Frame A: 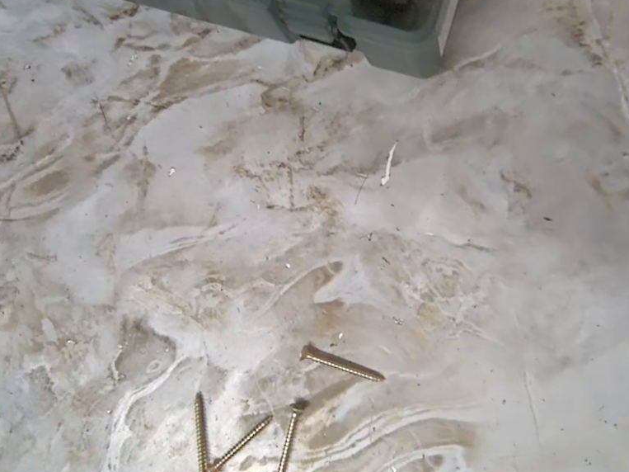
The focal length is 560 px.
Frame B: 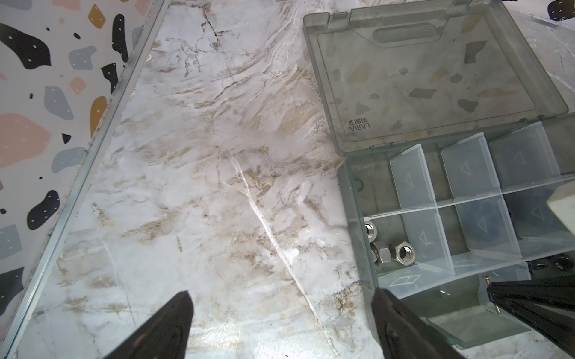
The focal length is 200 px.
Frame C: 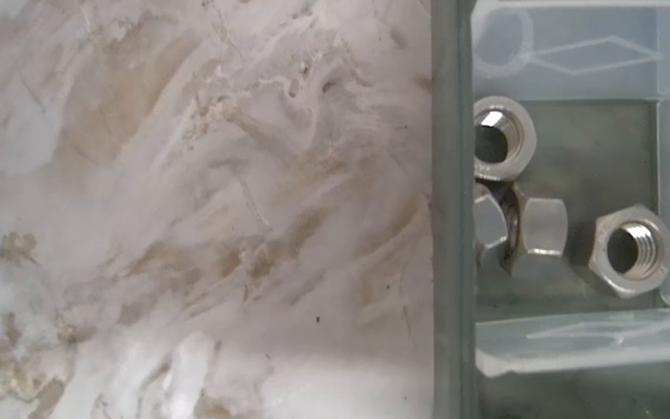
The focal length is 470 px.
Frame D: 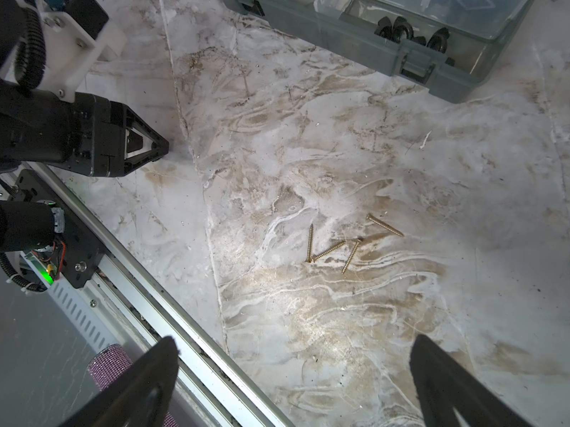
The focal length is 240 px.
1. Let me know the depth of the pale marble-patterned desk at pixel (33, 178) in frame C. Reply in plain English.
I'd estimate 161 mm.
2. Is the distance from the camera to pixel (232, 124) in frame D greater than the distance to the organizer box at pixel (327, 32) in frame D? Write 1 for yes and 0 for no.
1
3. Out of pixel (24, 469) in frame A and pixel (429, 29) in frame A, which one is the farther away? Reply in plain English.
That would be pixel (24, 469) in frame A.
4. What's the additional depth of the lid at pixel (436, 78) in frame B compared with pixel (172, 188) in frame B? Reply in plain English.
Around 41 mm, I think.
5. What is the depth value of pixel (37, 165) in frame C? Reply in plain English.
That's 161 mm.
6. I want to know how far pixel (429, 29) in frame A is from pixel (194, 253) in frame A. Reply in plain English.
Best guess: 149 mm.
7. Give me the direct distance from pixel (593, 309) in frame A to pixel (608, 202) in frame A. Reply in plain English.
42 mm or so.
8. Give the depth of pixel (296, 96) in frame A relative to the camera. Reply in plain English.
275 mm.
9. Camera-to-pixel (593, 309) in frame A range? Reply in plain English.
Looks like 222 mm.
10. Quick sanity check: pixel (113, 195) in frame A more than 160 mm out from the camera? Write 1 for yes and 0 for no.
1
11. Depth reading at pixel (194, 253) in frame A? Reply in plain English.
Around 284 mm.
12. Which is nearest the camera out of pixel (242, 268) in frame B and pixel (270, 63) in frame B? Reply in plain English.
Pixel (242, 268) in frame B, it seems.
